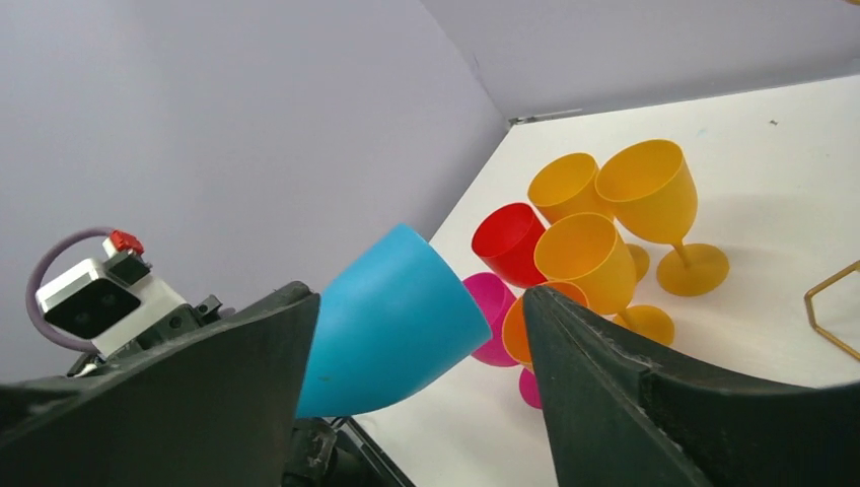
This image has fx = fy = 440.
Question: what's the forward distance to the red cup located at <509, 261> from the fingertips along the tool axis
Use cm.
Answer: Estimated 20.9 centimetres.

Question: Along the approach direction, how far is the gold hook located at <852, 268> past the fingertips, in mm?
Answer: Roughly 132 millimetres.

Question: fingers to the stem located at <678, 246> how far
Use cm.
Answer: I estimate 42.7 centimetres.

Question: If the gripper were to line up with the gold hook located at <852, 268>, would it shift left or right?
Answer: From what I can see, right.

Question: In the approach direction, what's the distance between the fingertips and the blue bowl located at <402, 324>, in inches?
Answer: It's 0.9 inches.

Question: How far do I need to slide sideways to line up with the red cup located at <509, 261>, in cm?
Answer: It's 9.2 centimetres to the right.

